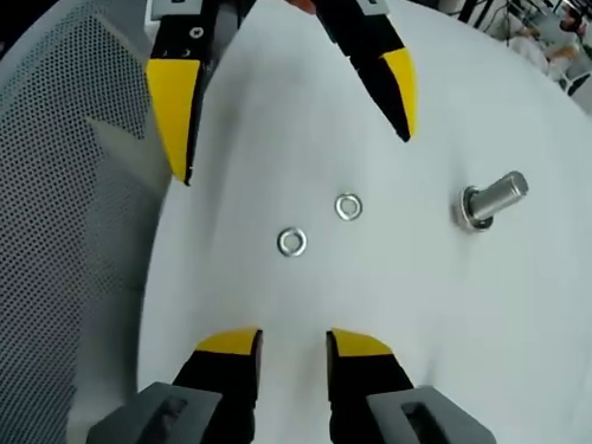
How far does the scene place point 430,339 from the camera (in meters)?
0.144

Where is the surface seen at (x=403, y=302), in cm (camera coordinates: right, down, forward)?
(7.2, 5.4, 15.2)

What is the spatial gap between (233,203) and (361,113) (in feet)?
0.423

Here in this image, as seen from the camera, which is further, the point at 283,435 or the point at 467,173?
the point at 467,173

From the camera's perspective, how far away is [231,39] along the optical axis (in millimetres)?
225

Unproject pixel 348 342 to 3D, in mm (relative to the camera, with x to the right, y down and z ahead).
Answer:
(21, 47, 88)

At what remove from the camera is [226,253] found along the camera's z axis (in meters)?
0.158

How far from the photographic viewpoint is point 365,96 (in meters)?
0.200

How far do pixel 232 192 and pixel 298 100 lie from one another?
9.9 centimetres

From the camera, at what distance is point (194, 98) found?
83mm

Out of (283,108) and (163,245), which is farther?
(283,108)

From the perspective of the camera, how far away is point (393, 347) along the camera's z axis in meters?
0.143

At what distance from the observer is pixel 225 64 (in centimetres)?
21.0

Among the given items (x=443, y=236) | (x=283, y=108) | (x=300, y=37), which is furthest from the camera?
(x=300, y=37)

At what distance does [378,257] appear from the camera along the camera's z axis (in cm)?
16.0

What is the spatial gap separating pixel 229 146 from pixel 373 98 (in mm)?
112

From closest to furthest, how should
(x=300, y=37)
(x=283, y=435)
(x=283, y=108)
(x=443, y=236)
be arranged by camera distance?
(x=283, y=435) → (x=443, y=236) → (x=283, y=108) → (x=300, y=37)

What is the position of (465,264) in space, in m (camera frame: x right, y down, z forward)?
(0.131, 0.032, 0.159)

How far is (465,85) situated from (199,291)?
34.8 centimetres

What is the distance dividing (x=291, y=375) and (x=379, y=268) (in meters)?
0.090

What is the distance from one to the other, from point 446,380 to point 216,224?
206 mm

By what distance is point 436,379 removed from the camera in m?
0.135

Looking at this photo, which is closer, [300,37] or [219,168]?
[219,168]
